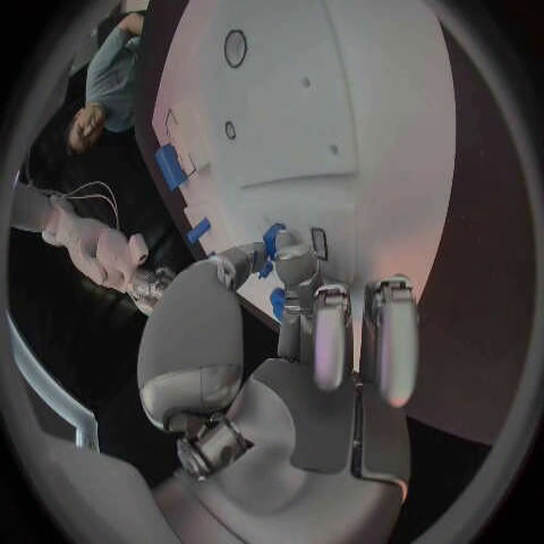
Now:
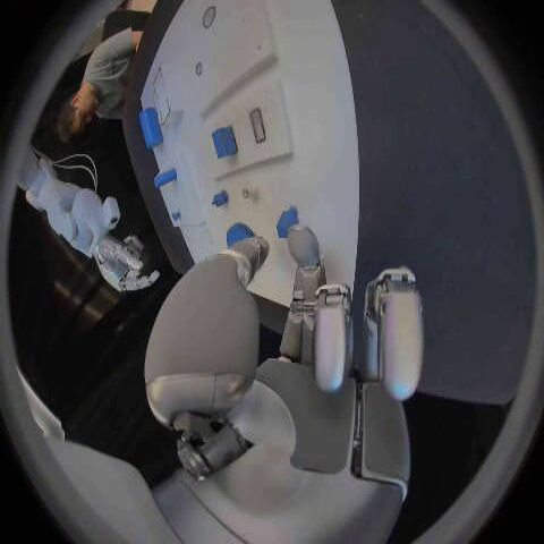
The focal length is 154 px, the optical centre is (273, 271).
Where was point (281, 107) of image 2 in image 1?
[351, 238]
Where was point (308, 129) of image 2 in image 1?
[375, 268]
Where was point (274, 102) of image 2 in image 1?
[344, 229]
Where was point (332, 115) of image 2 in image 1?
[404, 267]
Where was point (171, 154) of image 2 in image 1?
[201, 199]
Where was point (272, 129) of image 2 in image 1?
[336, 255]
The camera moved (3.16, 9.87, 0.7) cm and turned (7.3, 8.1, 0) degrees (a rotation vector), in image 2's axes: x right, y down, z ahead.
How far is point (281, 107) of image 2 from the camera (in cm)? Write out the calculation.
In image 1: (351, 238)
Lens distortion: too large to triangulate
Depth ≈ 9.4 cm
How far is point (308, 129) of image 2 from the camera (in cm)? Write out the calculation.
In image 1: (375, 268)
Lens distortion: too large to triangulate
Depth ≈ 9.8 cm
